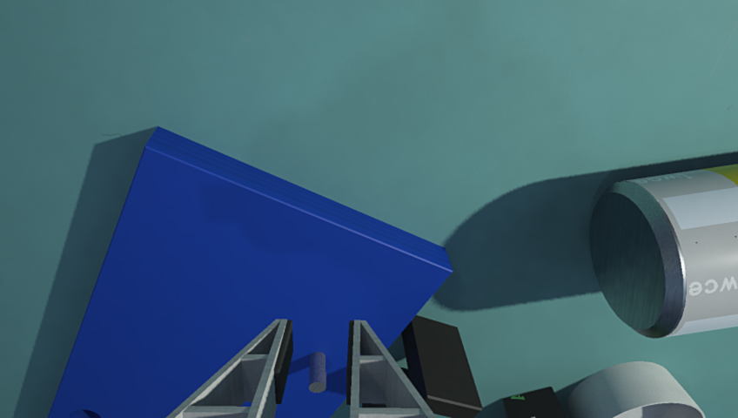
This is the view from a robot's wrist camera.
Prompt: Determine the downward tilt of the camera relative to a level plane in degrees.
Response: 56 deg.

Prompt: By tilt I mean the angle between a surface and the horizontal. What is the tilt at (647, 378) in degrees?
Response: 84 deg.

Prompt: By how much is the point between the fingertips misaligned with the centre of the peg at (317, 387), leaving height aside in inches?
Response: 4.1 inches.

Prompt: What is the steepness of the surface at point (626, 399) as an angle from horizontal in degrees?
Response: 86 deg.

